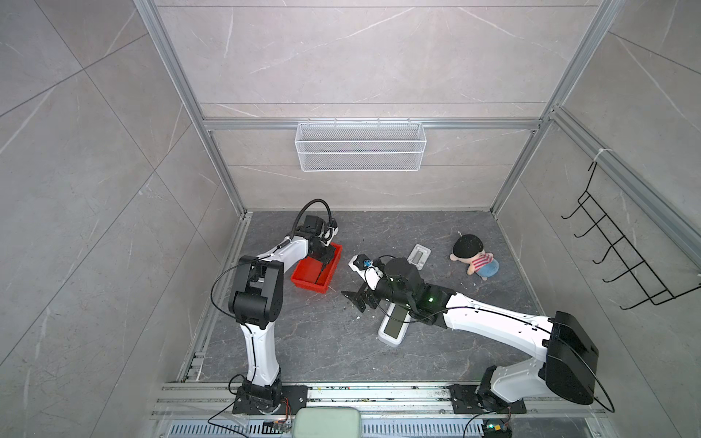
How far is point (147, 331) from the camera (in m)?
0.720
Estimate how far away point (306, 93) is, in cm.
87.4
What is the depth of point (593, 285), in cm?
77.6
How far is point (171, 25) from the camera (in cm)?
73.6
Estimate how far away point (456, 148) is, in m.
1.035
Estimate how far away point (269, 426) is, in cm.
73.4
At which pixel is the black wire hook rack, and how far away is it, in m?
(657, 293), 0.592 m
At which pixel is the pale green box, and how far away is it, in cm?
(309, 421), 69.6 cm
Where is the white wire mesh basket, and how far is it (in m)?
(317, 151), 0.959 m
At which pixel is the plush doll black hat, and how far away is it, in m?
(467, 245), 1.000 m
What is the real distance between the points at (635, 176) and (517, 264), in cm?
54.0
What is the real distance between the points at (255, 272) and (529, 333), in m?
0.541
